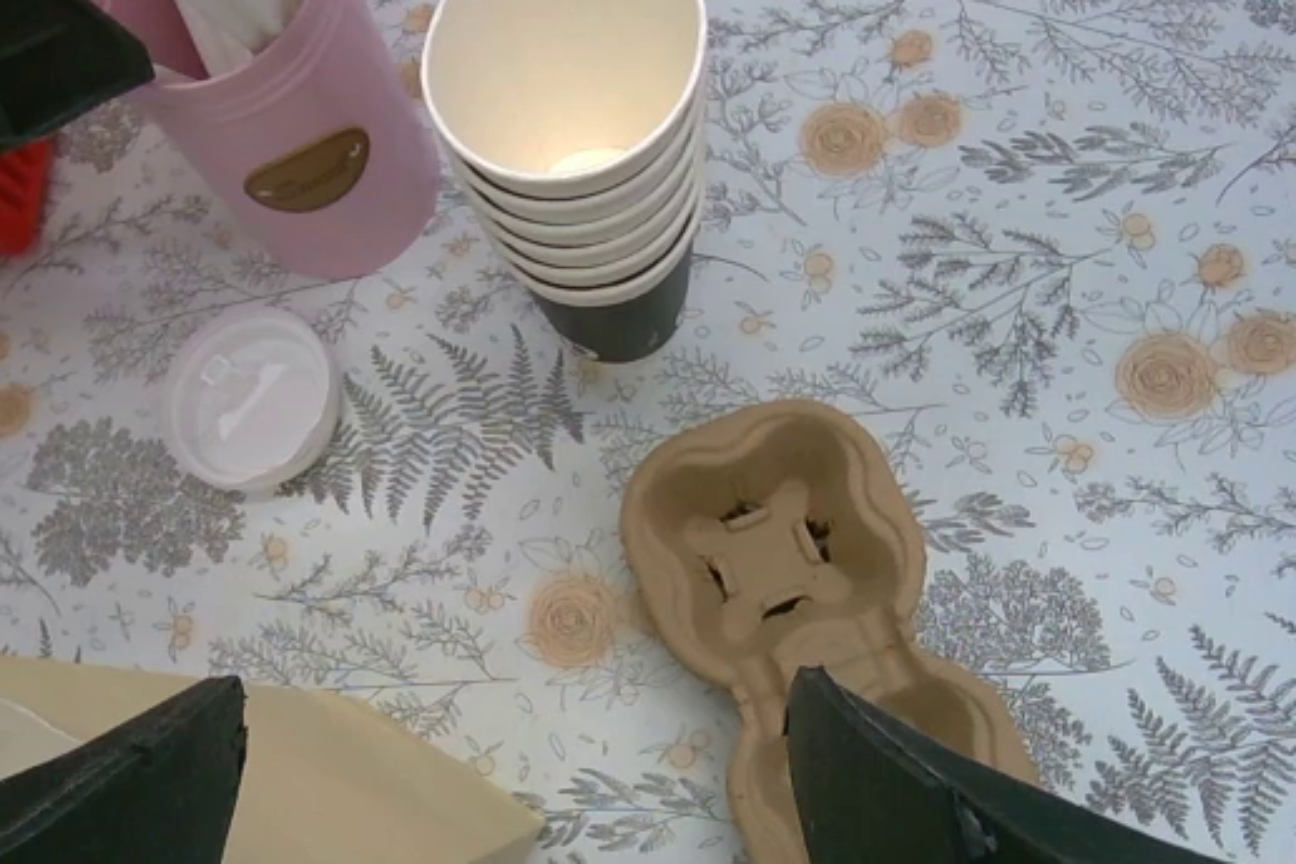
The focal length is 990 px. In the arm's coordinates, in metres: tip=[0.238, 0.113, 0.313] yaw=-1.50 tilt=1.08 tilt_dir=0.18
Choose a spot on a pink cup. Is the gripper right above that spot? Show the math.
Pink cup: at (312, 139)
Going straight down, the gripper lands at: (662, 749)
Error right in the picture: about -0.129 m
Error up in the picture: about 0.246 m
Picture right, in the arm's axes = (cos(yaw), sin(yaw)) = (cos(-1.50), sin(-1.50)) = (0.071, -0.997)
Picture up, in the arm's axes = (-sin(yaw), cos(yaw)) = (0.997, 0.071)
Move = error right * picture right + error up * picture up = -0.129 * (0.071, -0.997) + 0.246 * (0.997, 0.071) = (0.236, 0.146) m
Goal = tip + move = (0.238, 0.113) + (0.236, 0.146) = (0.474, 0.259) m
Length of the move = sqrt(0.236^2 + 0.146^2) = 0.278 m
Lined up (within 0.02 m)? 0.278 >= 0.02, so no
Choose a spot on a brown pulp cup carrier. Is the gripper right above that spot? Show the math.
Brown pulp cup carrier: at (769, 528)
Going straight down, the gripper lands at: (662, 749)
Error right in the picture: about 0.050 m
Error up in the picture: about 0.092 m
Picture right, in the arm's axes = (cos(yaw), sin(yaw)) = (cos(-1.50), sin(-1.50)) = (0.071, -0.997)
Picture up, in the arm's axes = (-sin(yaw), cos(yaw)) = (0.997, 0.071)
Move = error right * picture right + error up * picture up = 0.050 * (0.071, -0.997) + 0.092 * (0.997, 0.071) = (0.095, -0.043) m
Goal = tip + move = (0.238, 0.113) + (0.095, -0.043) = (0.333, 0.070) m
Length of the move = sqrt(0.095^2 + (-0.043)^2) = 0.104 m
Lined up (within 0.02 m)? 0.104 >= 0.02, so no
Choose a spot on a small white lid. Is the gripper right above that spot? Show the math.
Small white lid: at (252, 390)
Going straight down, the gripper lands at: (662, 749)
Error right in the picture: about -0.198 m
Error up in the picture: about 0.177 m
Picture right, in the arm's axes = (cos(yaw), sin(yaw)) = (cos(-1.50), sin(-1.50)) = (0.071, -0.997)
Picture up, in the arm's axes = (-sin(yaw), cos(yaw)) = (0.997, 0.071)
Move = error right * picture right + error up * picture up = -0.198 * (0.071, -0.997) + 0.177 * (0.997, 0.071) = (0.162, 0.210) m
Goal = tip + move = (0.238, 0.113) + (0.162, 0.210) = (0.400, 0.323) m
Length of the move = sqrt(0.162^2 + 0.210^2) = 0.265 m
Lined up (within 0.02 m)? 0.265 >= 0.02, so no
